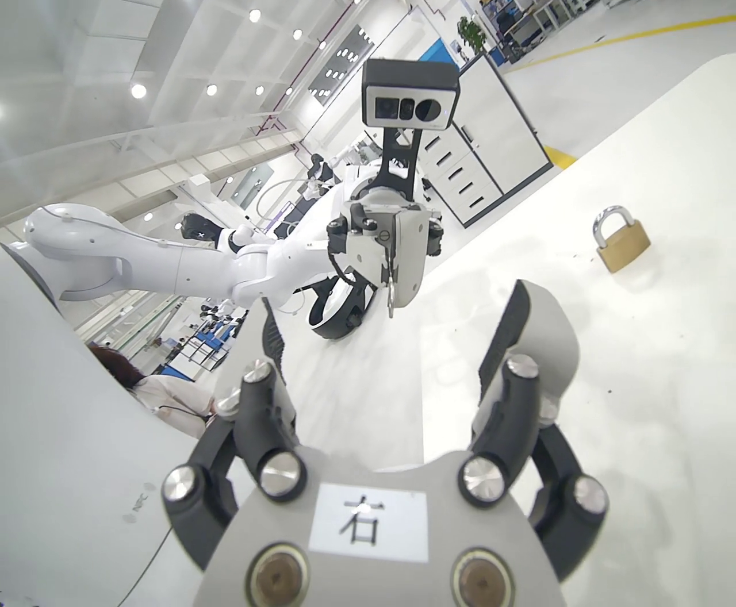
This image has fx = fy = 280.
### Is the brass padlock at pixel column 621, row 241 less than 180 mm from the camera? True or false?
false

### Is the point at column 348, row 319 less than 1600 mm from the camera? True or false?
false

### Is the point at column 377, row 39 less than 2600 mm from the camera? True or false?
false

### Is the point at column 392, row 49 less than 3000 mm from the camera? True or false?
false

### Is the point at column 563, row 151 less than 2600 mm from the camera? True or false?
true

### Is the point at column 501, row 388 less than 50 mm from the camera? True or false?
false

